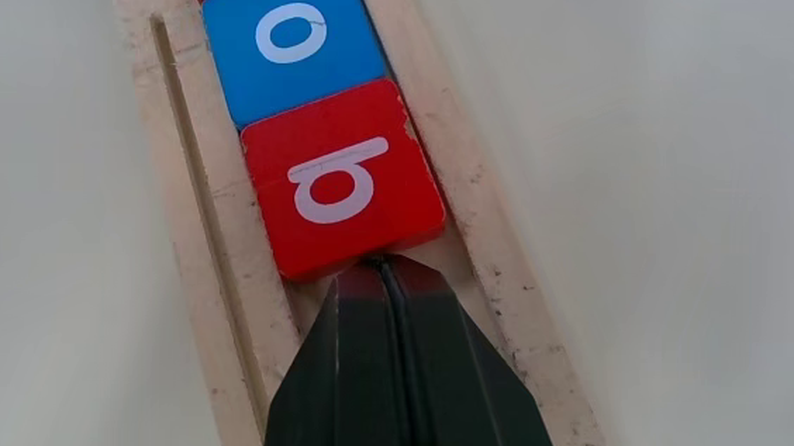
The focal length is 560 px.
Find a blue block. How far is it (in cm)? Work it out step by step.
Position in the image: (283, 58)
Edges: (217, 65), (364, 11)
Apparent size = √((364 − 217)² + (65 − 11)²) = 157 px
True size ≈ 3.1 cm
Depth = focal length × true size / apparent size = 560 × 3.1 / 157 = 11.1 cm
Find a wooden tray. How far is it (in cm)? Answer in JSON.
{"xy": [252, 318], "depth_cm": 10.1}
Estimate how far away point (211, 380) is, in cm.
10.5
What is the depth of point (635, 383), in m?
0.103
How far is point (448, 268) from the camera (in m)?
0.103
